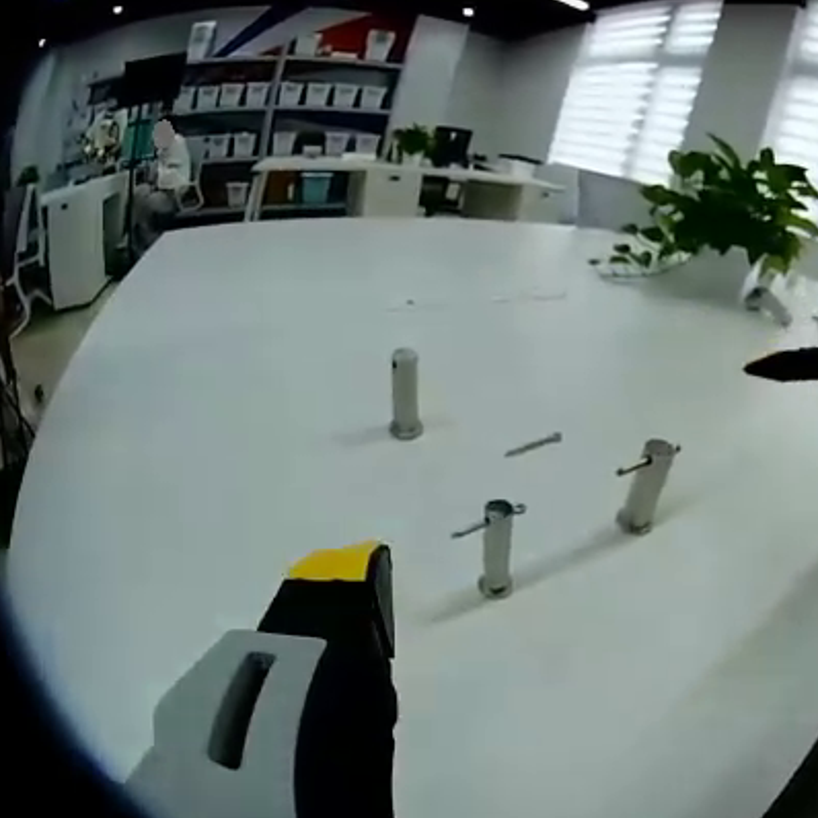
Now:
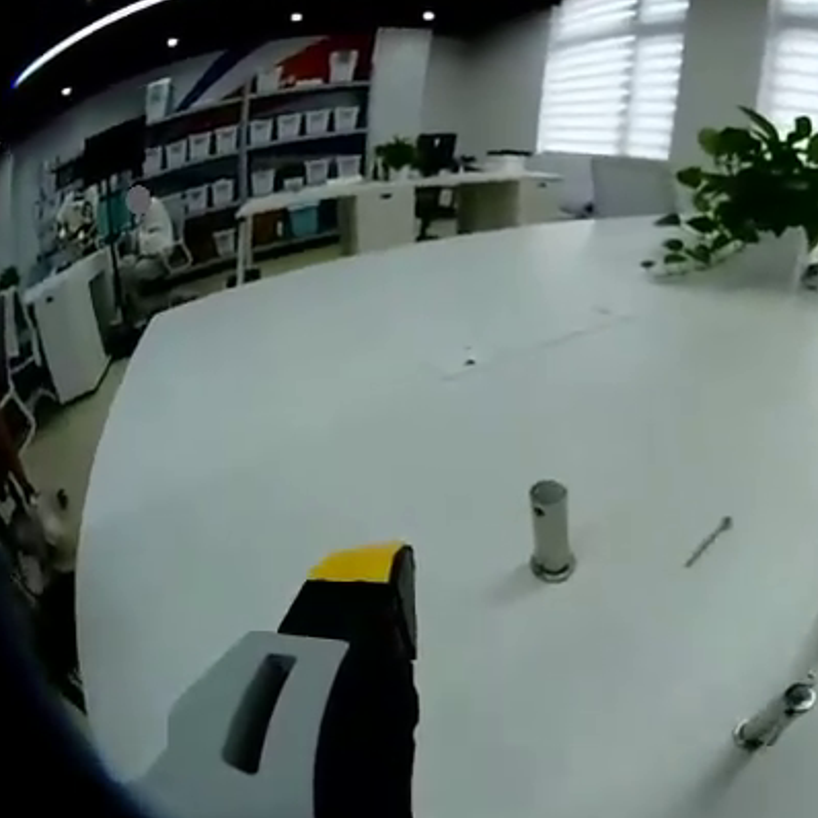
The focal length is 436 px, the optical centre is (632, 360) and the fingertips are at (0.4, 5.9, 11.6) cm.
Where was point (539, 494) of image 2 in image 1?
[397, 359]
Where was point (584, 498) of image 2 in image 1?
[455, 405]
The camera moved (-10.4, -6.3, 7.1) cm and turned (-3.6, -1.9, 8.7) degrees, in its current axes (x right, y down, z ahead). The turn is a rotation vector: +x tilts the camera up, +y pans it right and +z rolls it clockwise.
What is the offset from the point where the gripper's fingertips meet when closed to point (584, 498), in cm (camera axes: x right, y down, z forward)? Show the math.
Match in image 1: (455, 405)
Lens distortion: too large to triangulate
Estimated depth ~ 29.0 cm
Right of the camera ~ -3.3 cm
Down from the camera ~ 9.5 cm
Offset = (right, down, depth) - fingertips = (-3.3, 9.5, 29.0) - (0.4, 5.9, 11.6) = (-3.7, 3.6, 17.4) cm
If I closed now, would that point be between the fingertips? no
